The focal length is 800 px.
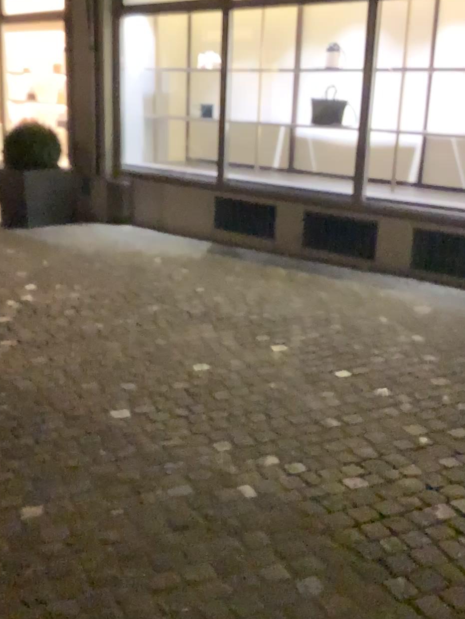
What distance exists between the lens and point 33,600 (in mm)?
2232

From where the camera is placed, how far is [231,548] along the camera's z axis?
8.24ft

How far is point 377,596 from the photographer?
2274 millimetres

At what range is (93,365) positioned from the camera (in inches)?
162

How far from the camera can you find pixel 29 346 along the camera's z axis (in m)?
4.40

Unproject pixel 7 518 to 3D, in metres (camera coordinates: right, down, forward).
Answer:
(-0.75, 0.70, 2.66)

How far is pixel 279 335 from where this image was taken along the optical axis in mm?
4567

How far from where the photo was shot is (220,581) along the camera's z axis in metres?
2.34

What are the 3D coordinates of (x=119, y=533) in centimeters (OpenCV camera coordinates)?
(-37, 72, 259)

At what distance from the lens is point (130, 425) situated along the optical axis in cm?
343

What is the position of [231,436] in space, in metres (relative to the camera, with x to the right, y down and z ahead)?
(0.00, 0.53, 3.32)

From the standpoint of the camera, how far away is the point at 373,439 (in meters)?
3.28
